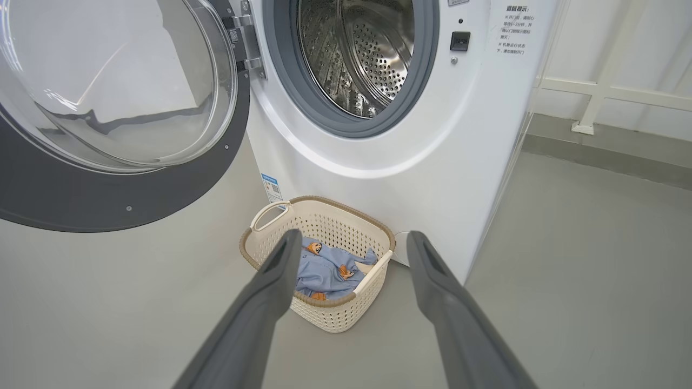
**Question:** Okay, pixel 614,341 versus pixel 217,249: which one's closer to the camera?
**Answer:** Pixel 614,341

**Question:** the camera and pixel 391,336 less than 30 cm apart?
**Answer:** No

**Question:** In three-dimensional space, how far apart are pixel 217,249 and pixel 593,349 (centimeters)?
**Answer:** ~80.7 cm

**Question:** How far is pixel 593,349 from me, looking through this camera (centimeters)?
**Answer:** ~43.9 cm

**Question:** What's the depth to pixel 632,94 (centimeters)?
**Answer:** ~81.7 cm

